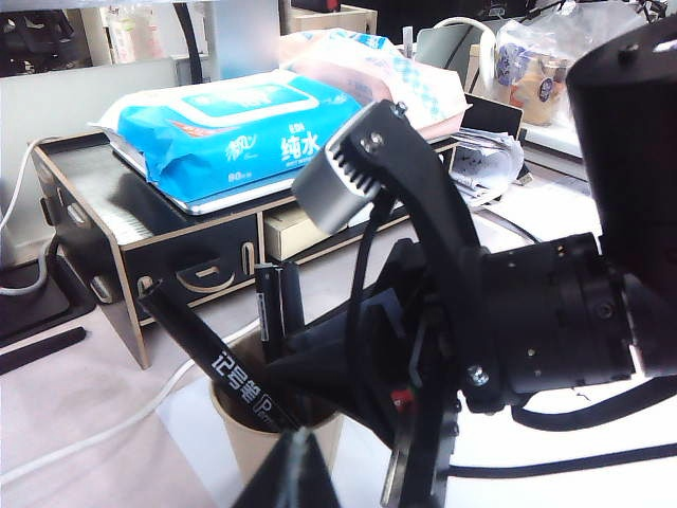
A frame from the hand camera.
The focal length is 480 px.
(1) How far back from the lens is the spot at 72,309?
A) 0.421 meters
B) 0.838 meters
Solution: A)
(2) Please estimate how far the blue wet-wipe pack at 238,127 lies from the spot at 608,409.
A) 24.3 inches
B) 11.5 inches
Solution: B)
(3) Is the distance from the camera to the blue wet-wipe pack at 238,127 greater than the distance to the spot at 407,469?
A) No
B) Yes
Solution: B)
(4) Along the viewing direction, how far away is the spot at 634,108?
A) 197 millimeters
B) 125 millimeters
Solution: B)
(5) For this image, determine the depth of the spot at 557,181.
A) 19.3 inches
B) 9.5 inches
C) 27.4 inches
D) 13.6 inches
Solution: C)
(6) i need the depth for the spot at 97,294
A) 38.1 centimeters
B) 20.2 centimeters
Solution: A)
